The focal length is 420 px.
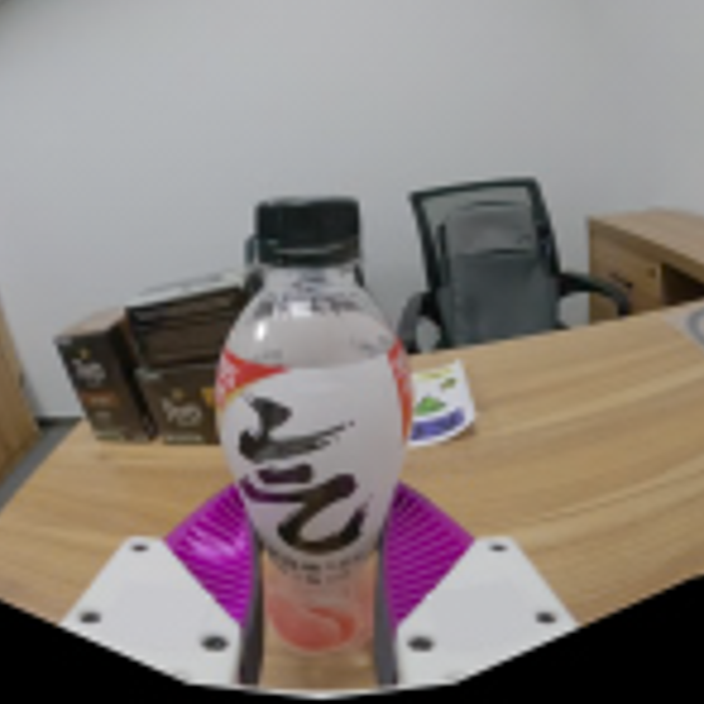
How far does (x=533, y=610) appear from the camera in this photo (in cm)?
6.9

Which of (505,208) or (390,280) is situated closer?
(505,208)

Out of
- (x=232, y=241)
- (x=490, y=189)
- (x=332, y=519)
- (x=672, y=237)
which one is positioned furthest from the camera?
(x=232, y=241)

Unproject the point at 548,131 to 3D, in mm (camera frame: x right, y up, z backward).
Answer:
(798, 846, -1356)

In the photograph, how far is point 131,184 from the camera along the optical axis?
1462 mm

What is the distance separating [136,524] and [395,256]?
1411 mm

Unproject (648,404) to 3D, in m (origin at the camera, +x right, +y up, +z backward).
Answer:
(0.301, -0.059, -0.340)

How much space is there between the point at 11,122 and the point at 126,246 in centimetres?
102.0

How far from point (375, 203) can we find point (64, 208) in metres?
1.397

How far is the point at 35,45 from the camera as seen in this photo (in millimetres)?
1128

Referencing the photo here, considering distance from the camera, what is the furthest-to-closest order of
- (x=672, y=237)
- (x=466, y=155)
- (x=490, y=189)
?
(x=466, y=155)
(x=490, y=189)
(x=672, y=237)

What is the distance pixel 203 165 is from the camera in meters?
1.439

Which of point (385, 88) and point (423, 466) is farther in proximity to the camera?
point (385, 88)

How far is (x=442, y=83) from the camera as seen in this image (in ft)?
4.273

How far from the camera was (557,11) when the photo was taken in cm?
112.1

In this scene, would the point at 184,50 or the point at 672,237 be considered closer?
the point at 672,237

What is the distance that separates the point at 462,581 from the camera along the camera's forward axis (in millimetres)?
86

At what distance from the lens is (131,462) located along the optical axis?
41.6 cm

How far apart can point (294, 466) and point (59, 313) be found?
2.147m

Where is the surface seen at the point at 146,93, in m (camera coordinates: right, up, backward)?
(-0.823, 1.039, -1.305)

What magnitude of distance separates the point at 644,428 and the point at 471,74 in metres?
1.485

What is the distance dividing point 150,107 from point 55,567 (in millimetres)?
1681

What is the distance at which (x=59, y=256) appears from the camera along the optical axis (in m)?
1.580
